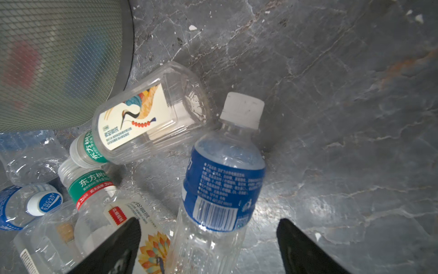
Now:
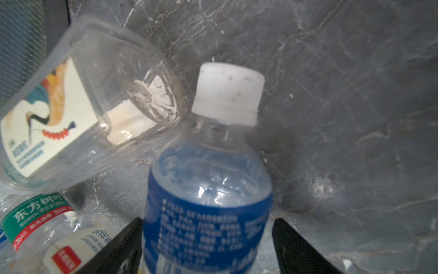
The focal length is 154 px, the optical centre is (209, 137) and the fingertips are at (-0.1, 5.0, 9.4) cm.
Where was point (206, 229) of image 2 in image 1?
[227, 179]
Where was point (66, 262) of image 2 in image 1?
[118, 216]
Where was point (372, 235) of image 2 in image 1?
[334, 214]
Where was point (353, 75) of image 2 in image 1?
[322, 105]
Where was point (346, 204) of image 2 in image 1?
[317, 191]
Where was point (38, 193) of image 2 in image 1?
[94, 169]
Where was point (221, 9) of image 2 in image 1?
[240, 56]
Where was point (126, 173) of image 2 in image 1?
[159, 160]
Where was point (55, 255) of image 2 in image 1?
[110, 210]
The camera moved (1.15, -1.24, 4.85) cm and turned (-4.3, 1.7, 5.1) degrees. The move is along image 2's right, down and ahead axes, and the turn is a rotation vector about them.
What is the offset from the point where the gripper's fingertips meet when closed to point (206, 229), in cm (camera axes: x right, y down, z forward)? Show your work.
Match in image 1: (227, 179)
Lens distortion: small
With the camera's turn undone = (227, 179) rotated by (4.3, -1.7, -5.1) degrees = (225, 165)
Shift in y = 165 - 229 = -64 px
Pixels from centre = 165 - 137 = 28 px
Depth = (focal length * move down - pixels from centre * move ahead) / shift = (154 * (-1.24) - 28 * 4.85) / (-64) = (-190.96 - 135.8) / (-64) = -326.76 / (-64) = 5.1 cm
Right of the camera ~ -0.1 cm
Down from the camera ~ 2.9 cm
From the fingertips = (right, down, depth) - fingertips = (-0.1, 2.9, 5.1) - (-0.1, 5.0, 9.4) = (0.0, -2.1, -4.3) cm
Between the fingers? no
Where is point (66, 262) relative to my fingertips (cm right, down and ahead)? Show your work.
Match in image 1: (118, 216)
Lens distortion: small
With the camera's turn undone = (118, 216) rotated by (4.3, -1.7, -5.1) degrees = (122, 211)
Shift in x = 122 - 66 = 56 px
Pixels from centre = 122 - 209 = -87 px
Depth = (focal length * move right - pixels from centre * move ahead) / shift = (154 * 1.15 - (-87) * 4.85) / 56 = (177.1 - (-421.95)) / 56 = 599.05 / 56 = 10.7 cm
Right of the camera ~ -10.0 cm
Down from the camera ~ 8.2 cm
From the fingertips = (right, down, depth) - fingertips = (-10.0, 8.2, 10.7) - (-0.1, 5.0, 9.4) = (-9.9, 3.2, 1.3) cm
Between the fingers? no
